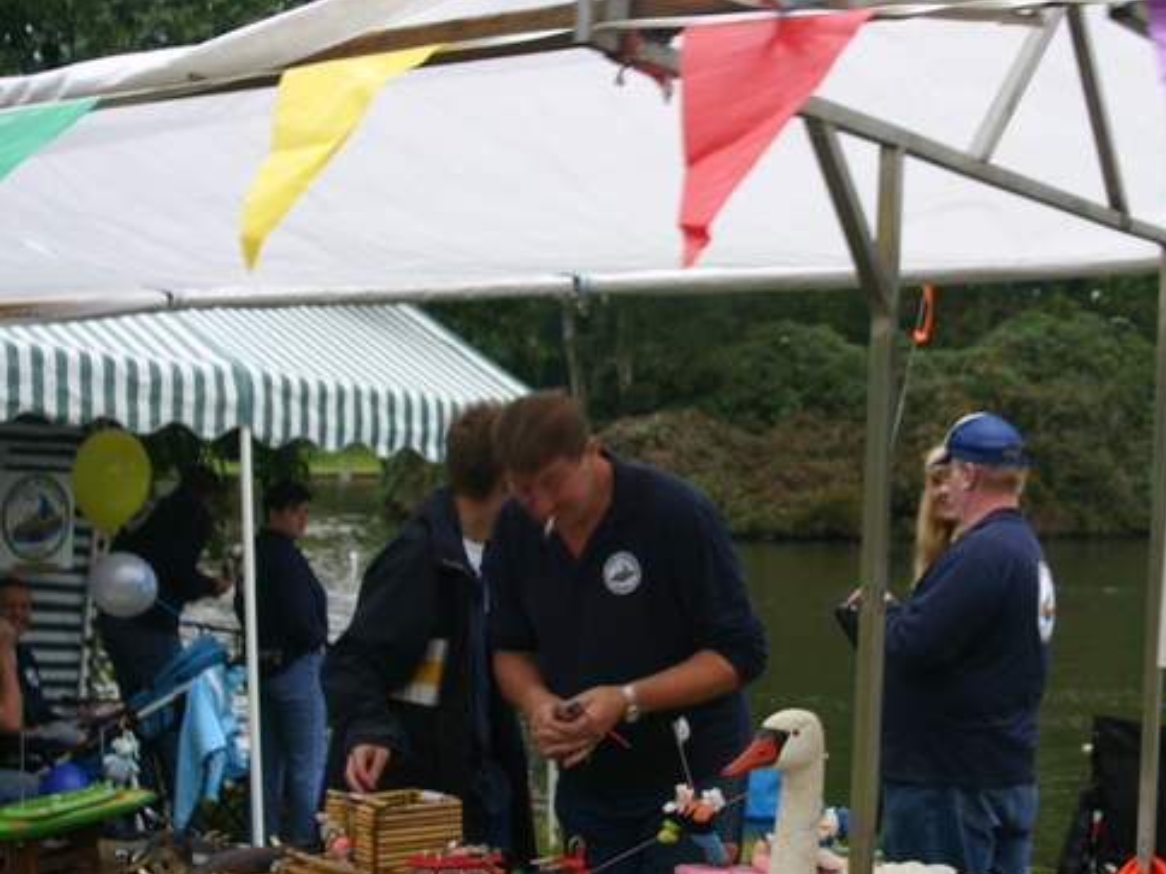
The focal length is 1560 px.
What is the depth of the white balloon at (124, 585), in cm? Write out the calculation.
Endpoints: (89, 585), (158, 585)
Actual span: about 30.3 cm
Span in the image = 158 - 89 = 69 px
Distance = focal length * actual span / span in the image = 1560 * 30.3 / 69 = 685.0 cm
